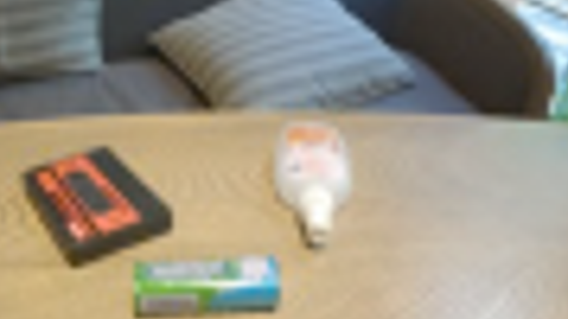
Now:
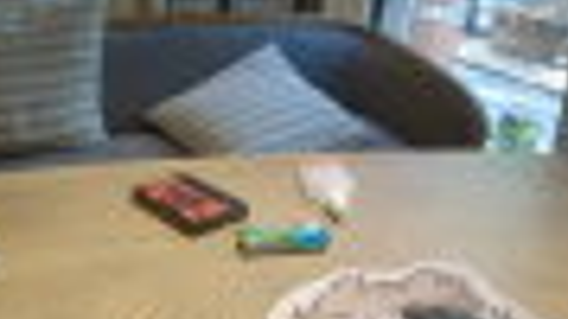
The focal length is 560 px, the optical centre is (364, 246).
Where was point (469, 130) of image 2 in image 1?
[530, 79]
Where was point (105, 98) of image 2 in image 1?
[103, 19]
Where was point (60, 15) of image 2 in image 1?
out of view
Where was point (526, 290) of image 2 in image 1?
out of view
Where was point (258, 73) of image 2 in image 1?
out of view
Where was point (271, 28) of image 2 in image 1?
out of view
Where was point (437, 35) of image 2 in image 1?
out of view
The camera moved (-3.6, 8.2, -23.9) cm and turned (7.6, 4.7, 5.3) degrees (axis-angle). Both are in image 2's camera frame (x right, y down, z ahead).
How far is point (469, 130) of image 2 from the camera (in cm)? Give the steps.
In image 1: (530, 79)
Lens distortion: too large to triangulate
Estimated depth ≈ 146.0 cm
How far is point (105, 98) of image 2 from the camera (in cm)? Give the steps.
In image 1: (103, 19)
Lens distortion: too large to triangulate
Estimated depth ≈ 137.3 cm
